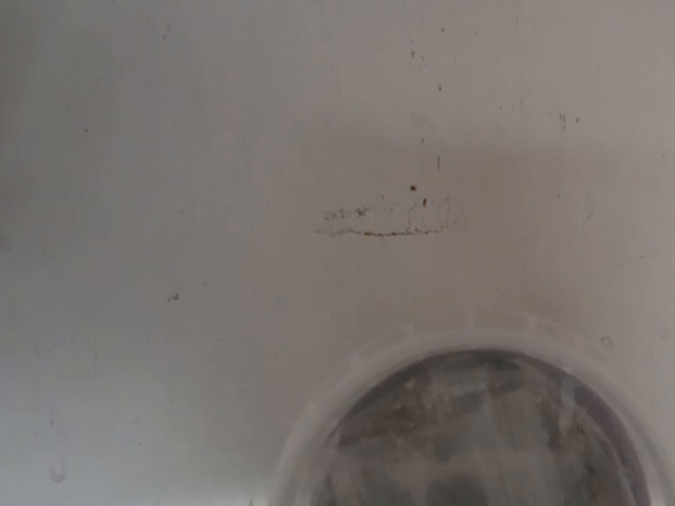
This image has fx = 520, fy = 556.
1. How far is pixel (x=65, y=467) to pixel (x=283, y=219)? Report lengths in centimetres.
Estimated: 8.4 cm.
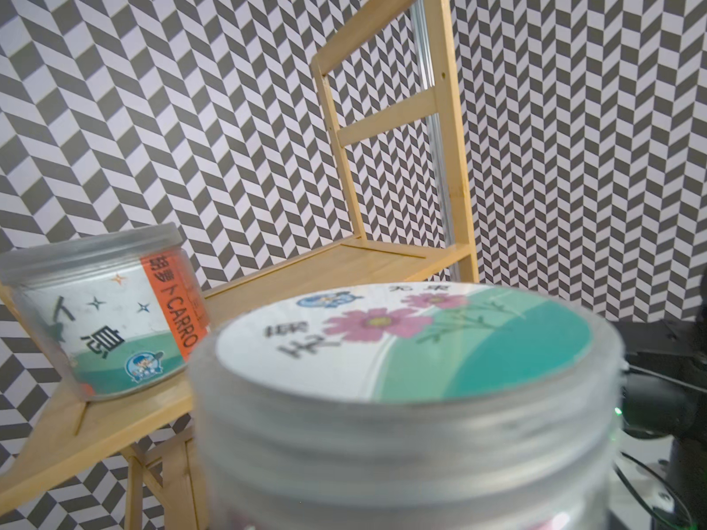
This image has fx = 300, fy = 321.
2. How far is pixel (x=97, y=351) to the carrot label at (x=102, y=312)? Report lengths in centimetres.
Estimated: 2.1 cm.
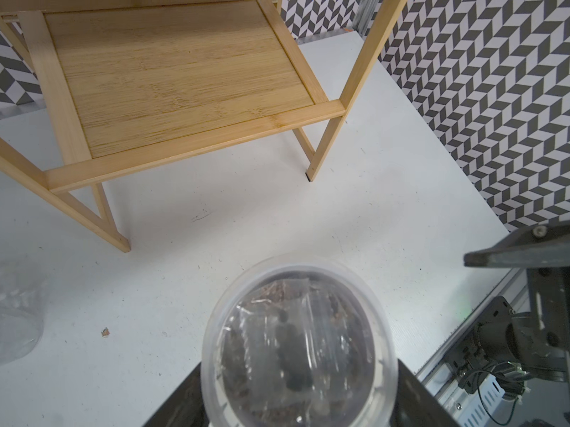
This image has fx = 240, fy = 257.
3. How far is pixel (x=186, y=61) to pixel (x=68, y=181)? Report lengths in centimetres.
Estimated: 18.3 cm.
